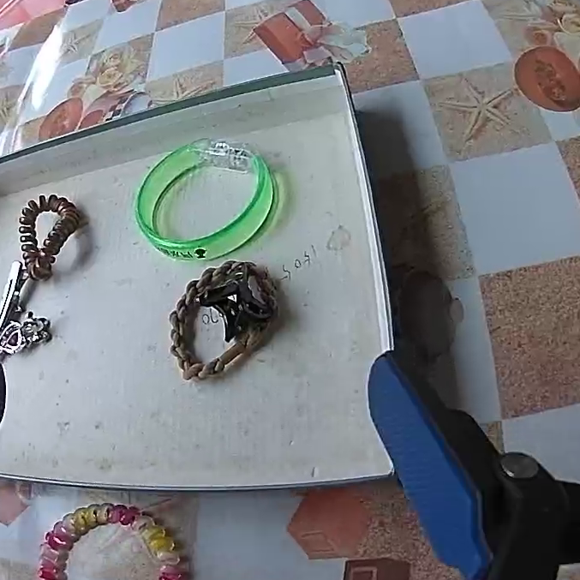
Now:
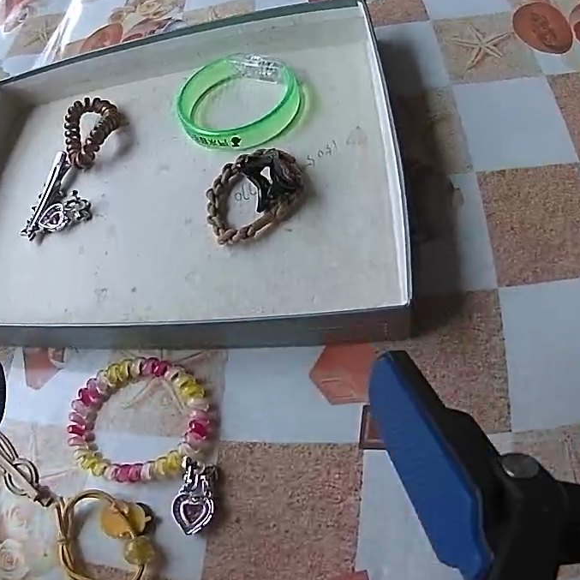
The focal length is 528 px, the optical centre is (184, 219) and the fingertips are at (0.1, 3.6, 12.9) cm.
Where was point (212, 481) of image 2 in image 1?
out of view
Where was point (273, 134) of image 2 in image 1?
[243, 241]
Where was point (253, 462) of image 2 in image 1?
out of view
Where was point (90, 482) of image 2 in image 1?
out of view
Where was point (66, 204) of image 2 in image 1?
[23, 324]
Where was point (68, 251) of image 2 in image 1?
[29, 376]
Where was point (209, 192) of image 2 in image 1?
[172, 315]
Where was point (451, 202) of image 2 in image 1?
[450, 316]
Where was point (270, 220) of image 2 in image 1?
[240, 351]
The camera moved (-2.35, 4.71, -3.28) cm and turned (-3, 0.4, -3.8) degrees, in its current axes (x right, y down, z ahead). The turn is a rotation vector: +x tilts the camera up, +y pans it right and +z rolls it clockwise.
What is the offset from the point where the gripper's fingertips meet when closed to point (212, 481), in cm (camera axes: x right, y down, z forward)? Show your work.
Same point in image 1: out of view, so can't triangulate
Estimated depth ≈ 20.9 cm
Right of the camera ≈ 1.2 cm
Down from the camera ≈ 11.3 cm
Offset = (right, down, depth) − fingertips = (1.2, 11.3, 20.9) − (0.1, 3.6, 12.9) = (1.1, 7.7, 8.0) cm
Between the fingers? no
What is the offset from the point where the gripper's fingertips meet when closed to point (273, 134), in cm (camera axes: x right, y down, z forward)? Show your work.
Same point in image 1: (243, 241)
Lens distortion: small
With the camera's turn undone = (243, 241) rotated by (3, -0.4, 3.8) degrees = (239, 217)
Parallax in y = 217 − 134 = 83 px
Pixels from centre = 217 − 219 = -2 px
Depth = (focal length × move down − pixels from centre × move ahead) ÷ parallax = (528 × 4.71 − (-2) × (-3.28)) ÷ 83 = (2486.88 − 6.56) ÷ 83 = 2480.32 ÷ 83 = 29.9 cm
Right of the camera = (x − centre x) × depth ÷ focal length = (273 − 184) × 29.9 ÷ 528 = 5.0 cm
Down from the camera = (y − centre y) × depth ÷ focal length = (134 − 219) × 29.9 ÷ 528 = -4.8 cm
Offset = (right, down, depth) − fingertips = (5.0, -4.8, 29.9) − (0.1, 3.6, 12.9) = (4.9, -8.4, 17.0) cm
Between the fingers? no
